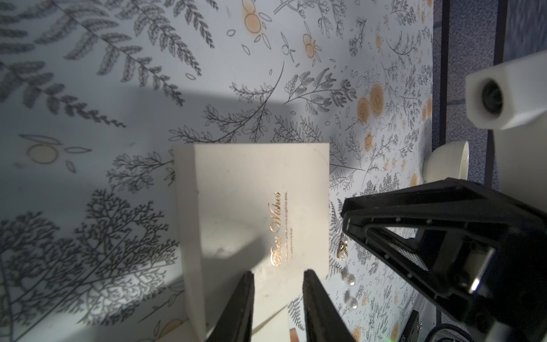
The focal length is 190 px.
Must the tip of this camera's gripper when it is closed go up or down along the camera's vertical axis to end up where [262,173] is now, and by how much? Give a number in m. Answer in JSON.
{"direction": "up", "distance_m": 0.049}

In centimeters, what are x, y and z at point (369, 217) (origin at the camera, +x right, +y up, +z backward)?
(6.6, -3.1, -13.3)

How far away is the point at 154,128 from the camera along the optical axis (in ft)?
0.317

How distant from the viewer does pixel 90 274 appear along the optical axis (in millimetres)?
85

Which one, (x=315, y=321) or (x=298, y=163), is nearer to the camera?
(x=315, y=321)

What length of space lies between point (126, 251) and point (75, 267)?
1.7 cm

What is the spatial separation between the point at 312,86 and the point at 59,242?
0.181m

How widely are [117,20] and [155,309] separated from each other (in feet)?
0.437

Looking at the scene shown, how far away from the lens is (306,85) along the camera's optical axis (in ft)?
0.546

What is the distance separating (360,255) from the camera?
0.256 metres

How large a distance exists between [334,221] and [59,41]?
0.736ft

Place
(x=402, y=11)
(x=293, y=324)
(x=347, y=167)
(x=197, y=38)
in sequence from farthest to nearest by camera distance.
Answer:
(x=402, y=11), (x=347, y=167), (x=293, y=324), (x=197, y=38)

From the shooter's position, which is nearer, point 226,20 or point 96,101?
point 96,101

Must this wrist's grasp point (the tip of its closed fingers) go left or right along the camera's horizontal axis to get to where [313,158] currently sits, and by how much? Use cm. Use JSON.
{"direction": "right", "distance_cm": 2.5}

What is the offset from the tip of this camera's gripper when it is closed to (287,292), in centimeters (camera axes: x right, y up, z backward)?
(0.8, -1.9, -2.0)

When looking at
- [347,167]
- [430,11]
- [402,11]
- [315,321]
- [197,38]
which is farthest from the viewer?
[430,11]

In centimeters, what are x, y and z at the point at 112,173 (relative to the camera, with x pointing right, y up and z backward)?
(-7.4, -0.2, -8.8)

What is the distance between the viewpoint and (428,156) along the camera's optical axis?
17.39 inches

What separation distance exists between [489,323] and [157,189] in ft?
0.607

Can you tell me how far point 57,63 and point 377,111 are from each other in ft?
0.964

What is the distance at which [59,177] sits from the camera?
7.7 centimetres

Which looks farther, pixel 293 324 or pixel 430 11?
pixel 430 11

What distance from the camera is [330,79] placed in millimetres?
186

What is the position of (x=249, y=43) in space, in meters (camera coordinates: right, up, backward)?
(-0.016, 0.079, -0.128)

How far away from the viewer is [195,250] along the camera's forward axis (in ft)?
0.283

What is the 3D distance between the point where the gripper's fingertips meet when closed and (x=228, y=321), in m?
0.035

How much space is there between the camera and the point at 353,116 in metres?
0.219
